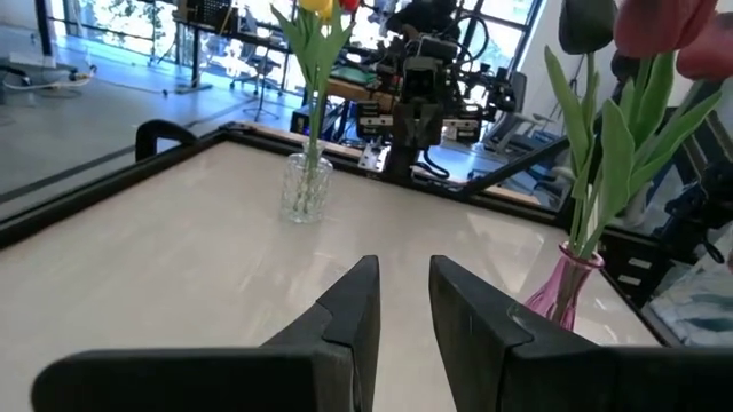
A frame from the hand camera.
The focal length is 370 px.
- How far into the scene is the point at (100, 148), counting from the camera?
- In camera coordinates, the point at (100, 148) has a depth of 2.379 metres.
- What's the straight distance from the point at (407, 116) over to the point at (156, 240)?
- The real-world distance between the point at (407, 116) and the point at (156, 240) is approximately 0.359 metres.
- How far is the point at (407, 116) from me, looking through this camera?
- The z-distance from the camera to the point at (407, 116) is 0.530 metres.
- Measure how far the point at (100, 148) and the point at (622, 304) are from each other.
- A string stretched from the point at (100, 148) to the point at (622, 304) would measure 2.859 metres.
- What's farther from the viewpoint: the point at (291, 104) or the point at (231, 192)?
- Between the point at (291, 104) and the point at (231, 192), the more distant from the lens is the point at (291, 104).
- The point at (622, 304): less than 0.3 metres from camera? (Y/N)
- N
